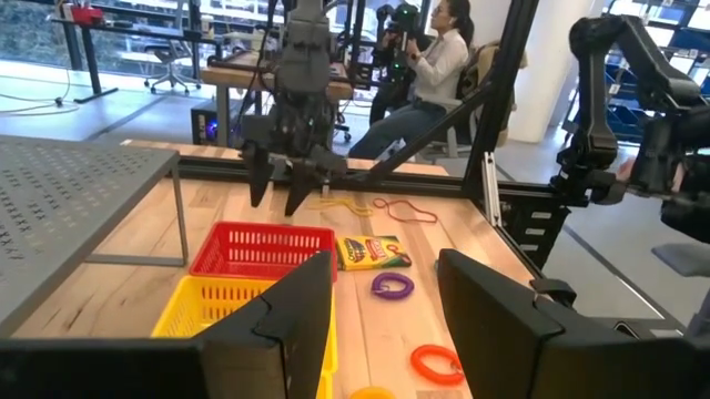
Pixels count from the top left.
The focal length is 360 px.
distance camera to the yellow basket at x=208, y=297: 37cm
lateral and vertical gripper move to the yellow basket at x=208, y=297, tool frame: Left 17cm, then down 16cm
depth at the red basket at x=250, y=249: 47cm
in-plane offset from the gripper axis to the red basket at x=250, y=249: Left 15cm, then down 16cm
